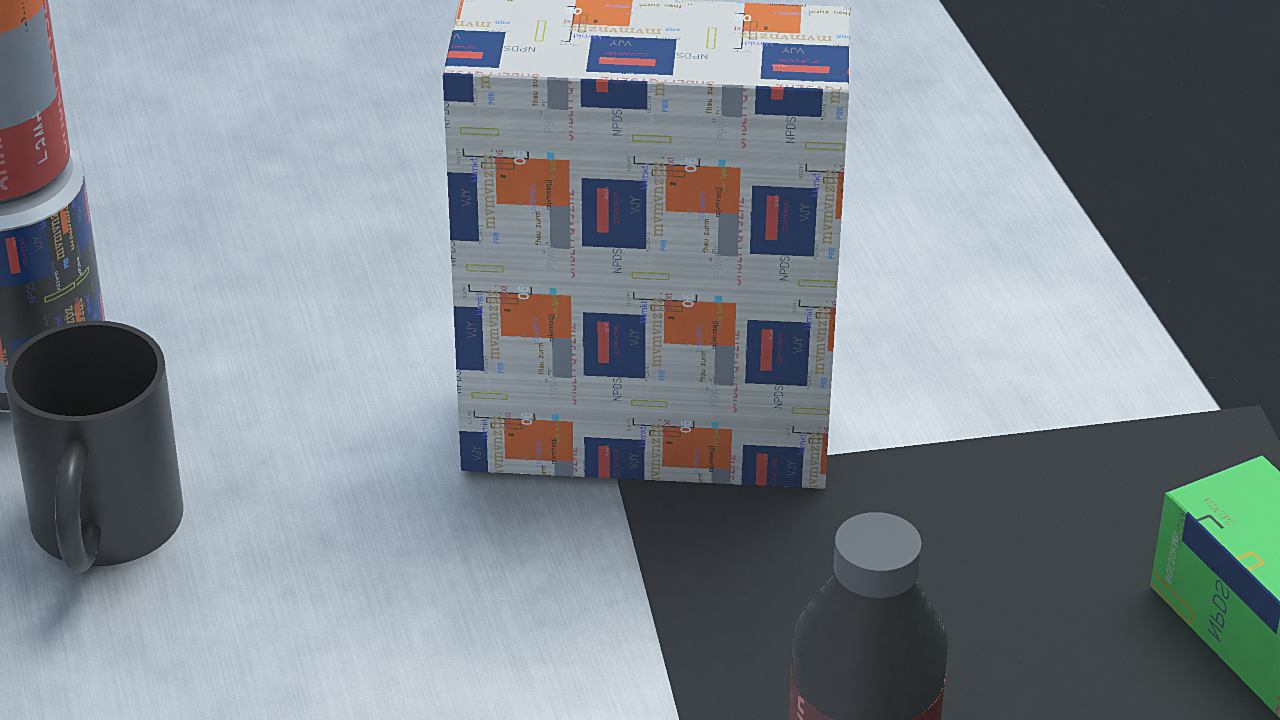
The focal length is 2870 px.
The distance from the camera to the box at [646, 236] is 118 cm.
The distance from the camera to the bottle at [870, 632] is 100 cm.
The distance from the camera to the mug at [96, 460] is 118 cm.
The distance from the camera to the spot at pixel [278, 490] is 126 cm.
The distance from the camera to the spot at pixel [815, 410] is 123 cm.
